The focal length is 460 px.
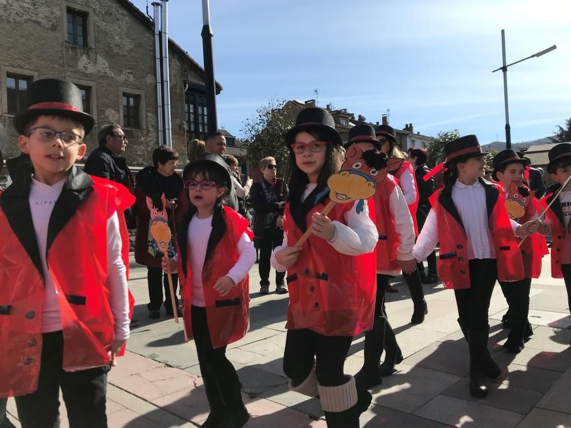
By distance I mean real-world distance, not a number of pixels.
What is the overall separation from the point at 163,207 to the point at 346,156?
167 centimetres

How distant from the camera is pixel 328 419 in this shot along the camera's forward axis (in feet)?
7.47

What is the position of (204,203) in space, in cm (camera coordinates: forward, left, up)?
(287, 51, 6)

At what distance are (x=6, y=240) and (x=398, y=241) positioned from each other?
2537 millimetres

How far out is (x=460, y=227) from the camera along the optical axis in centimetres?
328

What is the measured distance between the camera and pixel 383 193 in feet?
11.3

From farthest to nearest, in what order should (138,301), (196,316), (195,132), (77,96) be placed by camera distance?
1. (195,132)
2. (138,301)
3. (196,316)
4. (77,96)

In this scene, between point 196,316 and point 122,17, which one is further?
point 122,17

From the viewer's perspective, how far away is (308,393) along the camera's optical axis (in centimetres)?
244

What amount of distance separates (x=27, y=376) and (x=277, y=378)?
214cm

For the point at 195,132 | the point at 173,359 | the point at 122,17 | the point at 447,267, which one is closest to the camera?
the point at 447,267

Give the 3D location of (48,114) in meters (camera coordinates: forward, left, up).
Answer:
(1.92, 1.00, 0.42)

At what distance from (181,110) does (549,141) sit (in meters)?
60.4

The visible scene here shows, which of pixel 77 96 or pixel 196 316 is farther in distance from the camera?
pixel 196 316

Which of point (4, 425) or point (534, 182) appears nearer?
point (4, 425)

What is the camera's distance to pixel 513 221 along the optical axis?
3747mm

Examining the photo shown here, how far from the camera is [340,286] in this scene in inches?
88.3

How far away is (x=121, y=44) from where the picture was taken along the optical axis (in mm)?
18494

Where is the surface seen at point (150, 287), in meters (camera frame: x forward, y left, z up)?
(5.44, 1.62, -0.88)

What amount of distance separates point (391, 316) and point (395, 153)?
6.65 feet

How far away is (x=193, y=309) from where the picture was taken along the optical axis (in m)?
2.79

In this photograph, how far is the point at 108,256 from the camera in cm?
195

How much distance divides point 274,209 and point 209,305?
155 inches
